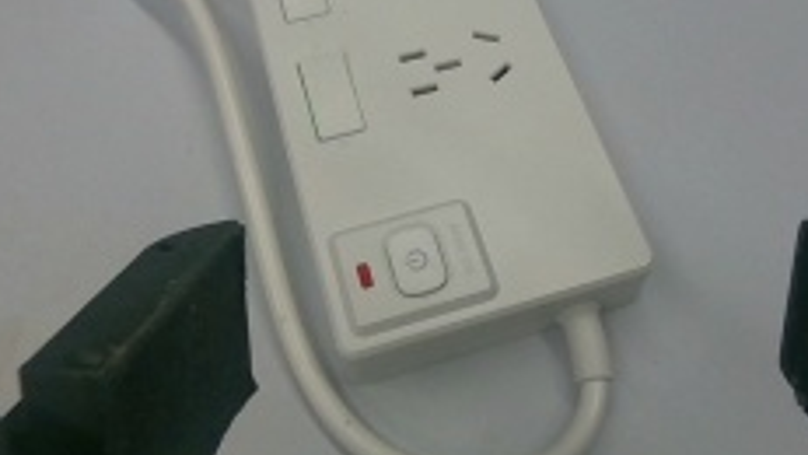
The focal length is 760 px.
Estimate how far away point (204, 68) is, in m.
0.254
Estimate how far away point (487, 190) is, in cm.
20.7
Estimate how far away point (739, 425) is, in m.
0.204
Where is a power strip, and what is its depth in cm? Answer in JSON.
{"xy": [470, 232], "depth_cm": 20.0}
